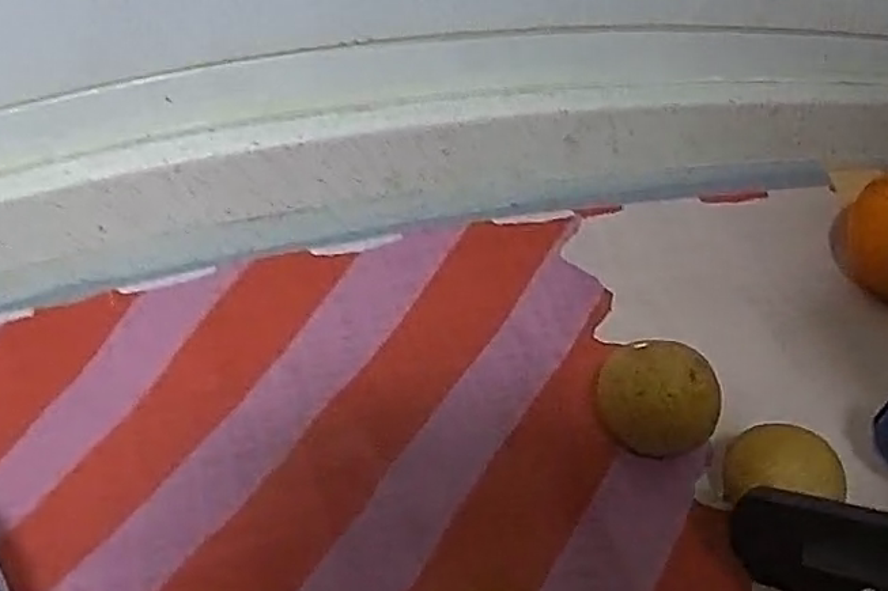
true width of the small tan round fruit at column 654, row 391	3 cm
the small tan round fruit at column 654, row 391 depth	18 cm
